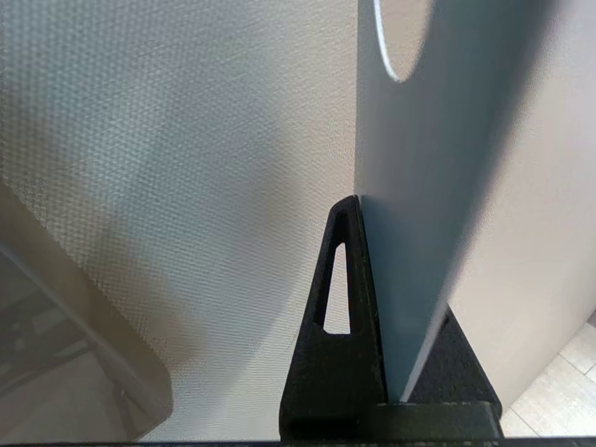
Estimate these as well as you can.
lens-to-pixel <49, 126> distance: 142 millimetres
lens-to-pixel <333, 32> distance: 184 millimetres
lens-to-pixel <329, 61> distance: 191 millimetres
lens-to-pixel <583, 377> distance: 856 millimetres
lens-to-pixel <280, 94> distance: 187 millimetres
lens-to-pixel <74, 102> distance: 143 millimetres
